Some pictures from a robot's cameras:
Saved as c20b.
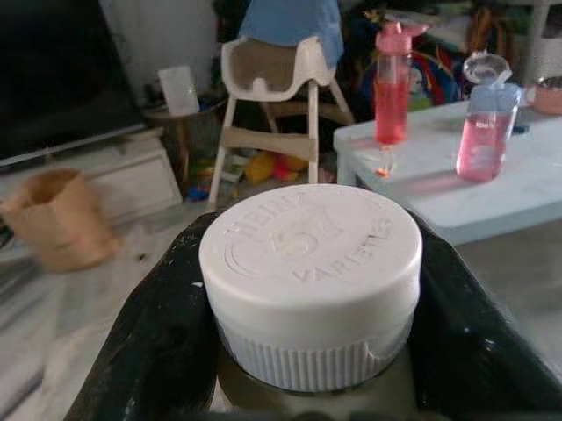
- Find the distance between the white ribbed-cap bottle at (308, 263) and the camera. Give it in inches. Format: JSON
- {"result_in": 2.3}
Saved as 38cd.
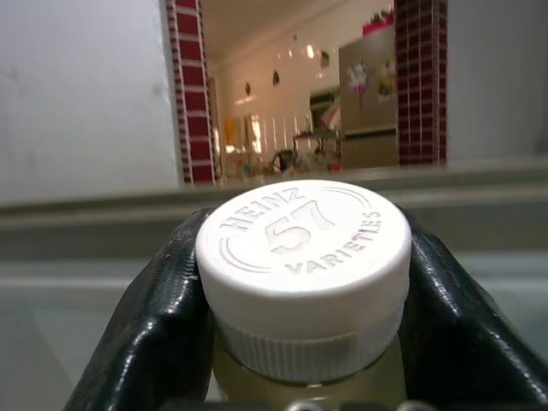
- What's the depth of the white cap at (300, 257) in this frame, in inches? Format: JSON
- {"result_in": 2.4}
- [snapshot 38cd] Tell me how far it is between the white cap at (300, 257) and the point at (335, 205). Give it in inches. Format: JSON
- {"result_in": 0.6}
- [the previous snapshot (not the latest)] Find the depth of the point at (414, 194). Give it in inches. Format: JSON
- {"result_in": 27.5}
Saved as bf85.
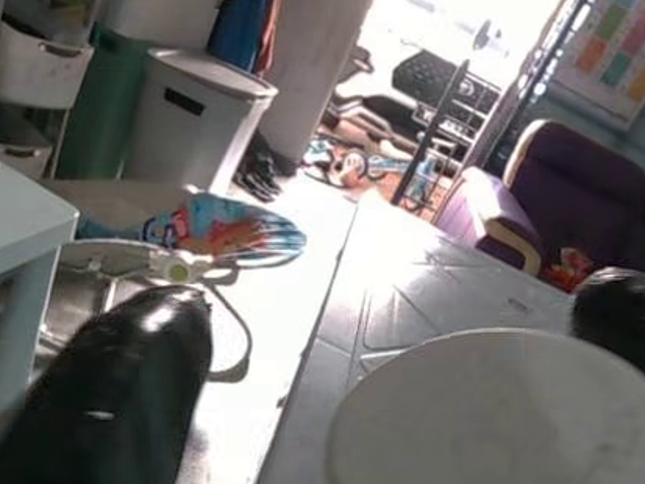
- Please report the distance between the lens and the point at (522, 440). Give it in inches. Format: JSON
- {"result_in": 2.4}
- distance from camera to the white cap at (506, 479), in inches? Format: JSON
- {"result_in": 2.3}
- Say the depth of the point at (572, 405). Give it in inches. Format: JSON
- {"result_in": 2.5}
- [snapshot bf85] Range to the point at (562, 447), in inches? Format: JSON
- {"result_in": 2.4}
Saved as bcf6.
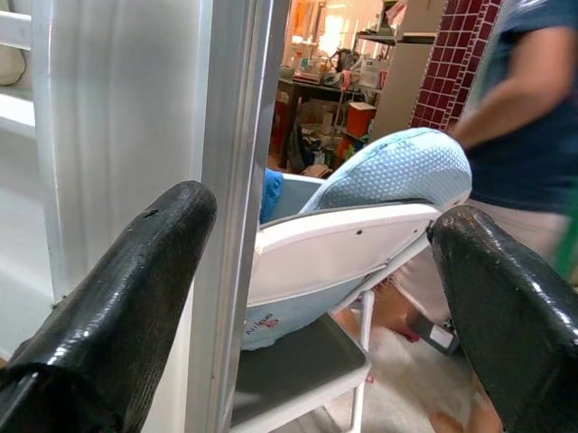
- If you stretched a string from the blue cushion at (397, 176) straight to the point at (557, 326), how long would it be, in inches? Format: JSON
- {"result_in": 15.6}
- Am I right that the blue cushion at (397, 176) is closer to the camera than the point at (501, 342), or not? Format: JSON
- {"result": false}
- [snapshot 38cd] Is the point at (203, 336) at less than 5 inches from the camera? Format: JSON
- {"result": true}
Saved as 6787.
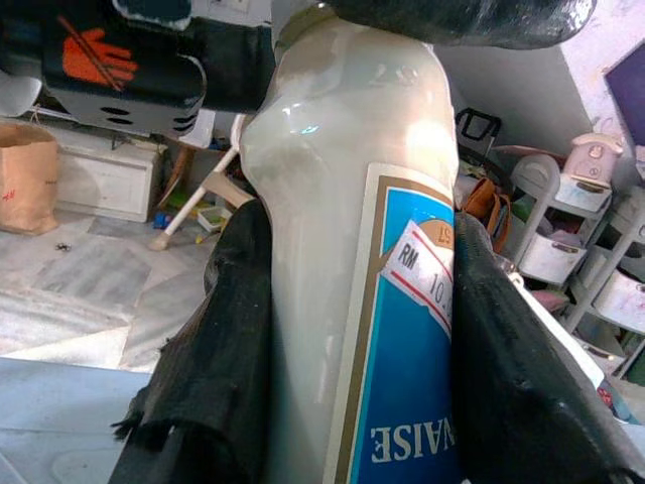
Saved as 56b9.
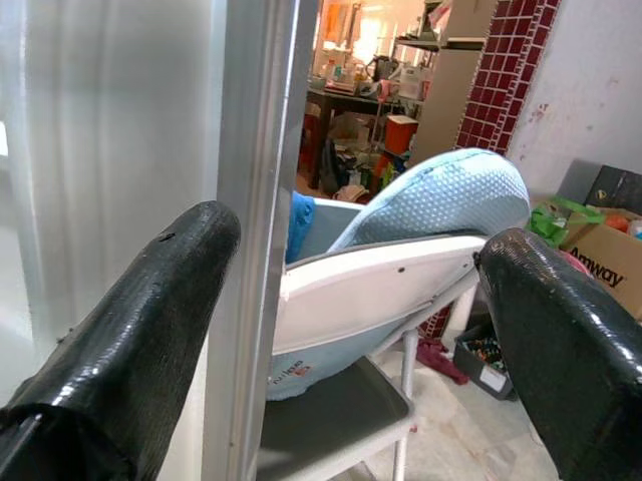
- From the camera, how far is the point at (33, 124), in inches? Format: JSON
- {"result_in": 5.7}
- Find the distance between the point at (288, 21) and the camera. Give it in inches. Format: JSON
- {"result_in": 6.5}
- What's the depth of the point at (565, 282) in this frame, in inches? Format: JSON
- {"result_in": 2.9}
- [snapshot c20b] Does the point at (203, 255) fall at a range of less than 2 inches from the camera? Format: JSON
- {"result": false}
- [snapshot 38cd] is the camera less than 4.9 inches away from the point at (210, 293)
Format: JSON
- {"result": true}
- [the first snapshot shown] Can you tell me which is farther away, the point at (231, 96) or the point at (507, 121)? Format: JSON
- {"result": "point at (231, 96)"}
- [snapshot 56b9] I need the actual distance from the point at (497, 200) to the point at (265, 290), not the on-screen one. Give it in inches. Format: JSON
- {"result_in": 13.0}
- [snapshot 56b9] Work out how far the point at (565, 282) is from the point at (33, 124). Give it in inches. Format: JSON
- {"result_in": 6.7}
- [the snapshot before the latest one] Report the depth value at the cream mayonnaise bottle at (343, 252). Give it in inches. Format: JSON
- {"result_in": 2.6}
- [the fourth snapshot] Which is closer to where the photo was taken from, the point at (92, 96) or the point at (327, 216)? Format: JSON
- {"result": "point at (92, 96)"}
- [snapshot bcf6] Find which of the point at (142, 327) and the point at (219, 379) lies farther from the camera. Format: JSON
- {"result": "point at (219, 379)"}
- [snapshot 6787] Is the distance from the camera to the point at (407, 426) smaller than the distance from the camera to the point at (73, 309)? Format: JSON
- {"result": true}
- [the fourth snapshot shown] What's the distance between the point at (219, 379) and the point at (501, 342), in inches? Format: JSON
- {"result_in": 9.7}
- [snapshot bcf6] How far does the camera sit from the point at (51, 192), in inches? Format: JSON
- {"result_in": 6.4}
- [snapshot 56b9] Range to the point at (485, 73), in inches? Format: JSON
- {"result_in": 48.2}
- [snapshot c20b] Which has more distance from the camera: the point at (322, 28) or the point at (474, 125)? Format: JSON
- {"result": "point at (322, 28)"}
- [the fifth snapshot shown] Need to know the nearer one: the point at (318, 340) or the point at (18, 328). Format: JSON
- {"result": "point at (318, 340)"}
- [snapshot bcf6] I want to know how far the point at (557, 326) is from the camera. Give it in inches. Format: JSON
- {"result_in": 2.4}
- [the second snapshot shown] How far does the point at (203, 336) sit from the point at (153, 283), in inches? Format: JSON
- {"result_in": 0.5}
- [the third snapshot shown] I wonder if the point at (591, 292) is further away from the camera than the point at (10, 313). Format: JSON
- {"result": false}
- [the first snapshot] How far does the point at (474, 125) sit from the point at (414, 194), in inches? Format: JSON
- {"result_in": 6.4}
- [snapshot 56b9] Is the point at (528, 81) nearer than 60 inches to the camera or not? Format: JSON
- {"result": true}
